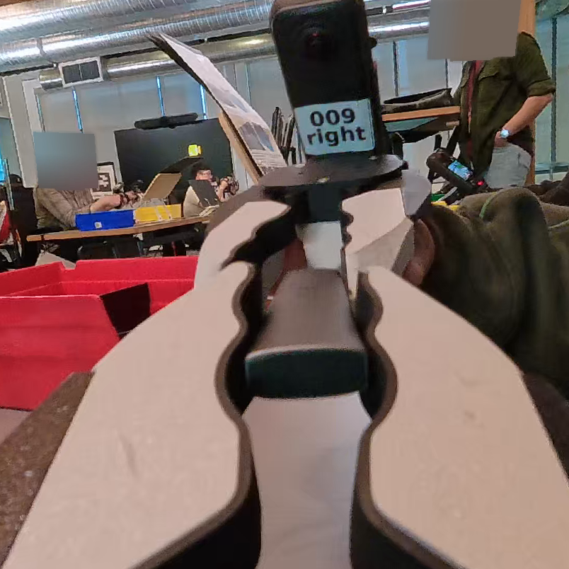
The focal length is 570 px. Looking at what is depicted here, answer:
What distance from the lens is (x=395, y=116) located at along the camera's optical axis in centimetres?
288.8

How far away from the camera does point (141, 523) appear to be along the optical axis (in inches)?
2.69

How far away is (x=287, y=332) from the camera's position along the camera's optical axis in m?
0.103

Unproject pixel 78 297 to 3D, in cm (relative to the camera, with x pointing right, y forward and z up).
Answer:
(-14.7, 41.8, -1.1)

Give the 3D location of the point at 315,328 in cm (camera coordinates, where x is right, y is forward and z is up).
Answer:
(0.6, 10.3, -0.8)

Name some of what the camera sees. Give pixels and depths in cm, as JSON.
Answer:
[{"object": "red bin", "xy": [9, 325], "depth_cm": 46.3}, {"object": "grey metal hub", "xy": [307, 340], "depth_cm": 9.7}]

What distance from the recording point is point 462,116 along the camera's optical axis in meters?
2.769

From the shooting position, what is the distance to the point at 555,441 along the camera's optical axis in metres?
0.078

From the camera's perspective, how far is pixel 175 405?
8.6 centimetres

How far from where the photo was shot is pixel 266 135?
1.499 m

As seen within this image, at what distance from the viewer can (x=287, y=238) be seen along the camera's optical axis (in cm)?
26.2
